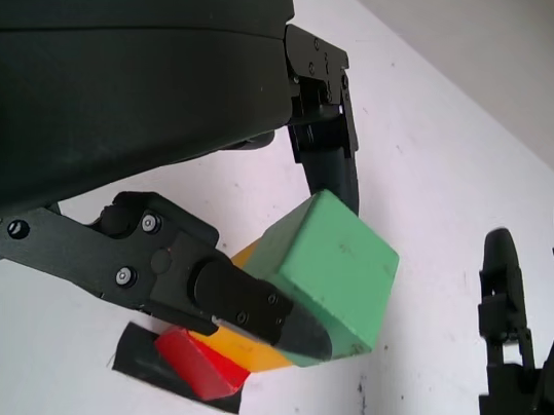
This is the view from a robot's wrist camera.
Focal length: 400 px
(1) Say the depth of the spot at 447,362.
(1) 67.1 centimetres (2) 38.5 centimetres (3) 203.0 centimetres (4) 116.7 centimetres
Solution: (2)
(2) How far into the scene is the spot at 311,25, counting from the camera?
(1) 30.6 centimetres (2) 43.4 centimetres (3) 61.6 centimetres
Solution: (2)
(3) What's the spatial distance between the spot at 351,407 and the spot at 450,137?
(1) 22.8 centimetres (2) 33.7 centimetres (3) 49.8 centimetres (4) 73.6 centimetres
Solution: (2)
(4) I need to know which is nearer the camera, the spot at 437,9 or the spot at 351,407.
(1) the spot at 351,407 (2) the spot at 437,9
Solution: (1)
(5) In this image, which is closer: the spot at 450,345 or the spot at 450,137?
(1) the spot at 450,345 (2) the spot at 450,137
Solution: (1)
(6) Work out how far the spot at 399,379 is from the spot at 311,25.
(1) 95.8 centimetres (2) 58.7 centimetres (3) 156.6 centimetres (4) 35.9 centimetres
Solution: (4)
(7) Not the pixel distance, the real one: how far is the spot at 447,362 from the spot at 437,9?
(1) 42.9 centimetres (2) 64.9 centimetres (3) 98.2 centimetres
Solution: (1)
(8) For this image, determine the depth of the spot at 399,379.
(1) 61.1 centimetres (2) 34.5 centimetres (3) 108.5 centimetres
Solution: (2)
